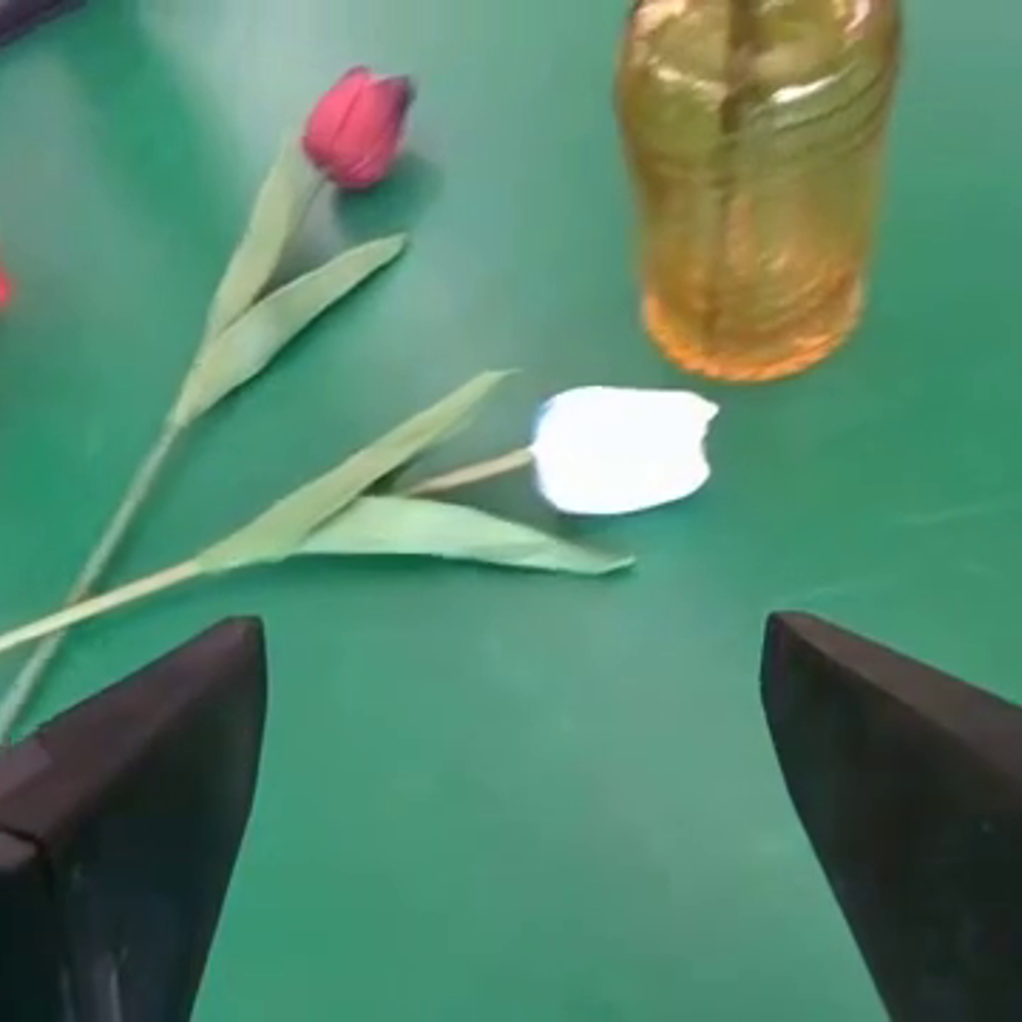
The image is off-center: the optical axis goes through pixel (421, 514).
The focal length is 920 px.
### Relative to the camera, where is the dark rosebud? Axes are x right, y down, z forward; units are cm.
-1.9, -14.0, 33.6

### What is the position of the white bud in cm, measured from the camera along the axes x right, y down, z forward?
5.8, -1.6, 24.5

